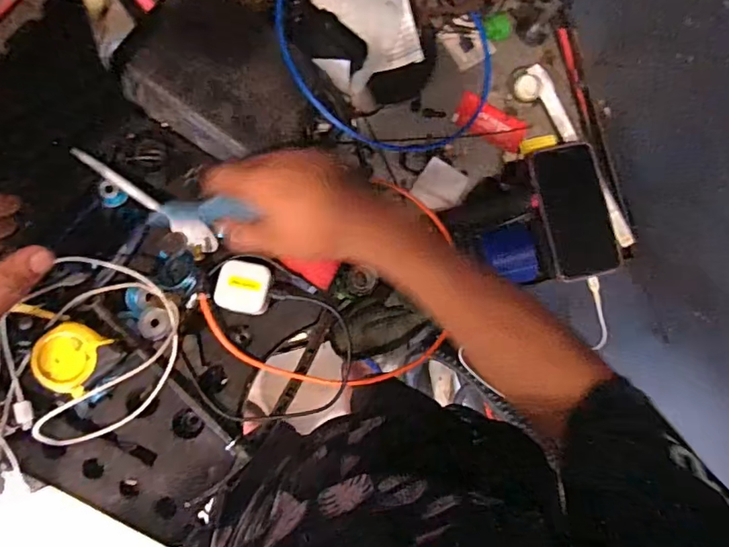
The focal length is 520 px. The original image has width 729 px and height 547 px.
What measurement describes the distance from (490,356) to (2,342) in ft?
1.373

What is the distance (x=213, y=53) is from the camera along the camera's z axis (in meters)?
0.483

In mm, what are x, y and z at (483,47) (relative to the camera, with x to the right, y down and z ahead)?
(139, -261, 593)

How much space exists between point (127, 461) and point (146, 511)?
0.154 ft

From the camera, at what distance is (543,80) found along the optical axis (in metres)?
0.589

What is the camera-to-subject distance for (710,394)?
492mm

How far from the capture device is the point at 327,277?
51.5 cm

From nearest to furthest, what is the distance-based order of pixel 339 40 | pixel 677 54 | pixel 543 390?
pixel 543 390
pixel 677 54
pixel 339 40

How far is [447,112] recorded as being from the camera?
1.951ft

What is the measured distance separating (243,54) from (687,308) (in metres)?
0.512

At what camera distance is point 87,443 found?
495 mm

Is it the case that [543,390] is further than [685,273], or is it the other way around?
[685,273]

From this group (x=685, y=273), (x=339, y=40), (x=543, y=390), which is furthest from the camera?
(x=339, y=40)

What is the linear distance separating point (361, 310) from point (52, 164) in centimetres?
31.1

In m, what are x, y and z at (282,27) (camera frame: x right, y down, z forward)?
(-0.074, -0.227, 0.496)

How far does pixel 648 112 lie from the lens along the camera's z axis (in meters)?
0.519

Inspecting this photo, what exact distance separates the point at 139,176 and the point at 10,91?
0.367 feet

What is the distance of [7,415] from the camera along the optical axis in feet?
1.581

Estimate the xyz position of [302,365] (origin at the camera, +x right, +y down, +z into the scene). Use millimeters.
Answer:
(-59, 91, 518)

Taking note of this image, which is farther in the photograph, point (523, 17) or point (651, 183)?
point (523, 17)

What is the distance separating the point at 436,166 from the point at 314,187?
22.4cm

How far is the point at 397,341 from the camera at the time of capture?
1.784 ft

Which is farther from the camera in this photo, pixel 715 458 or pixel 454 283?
pixel 715 458
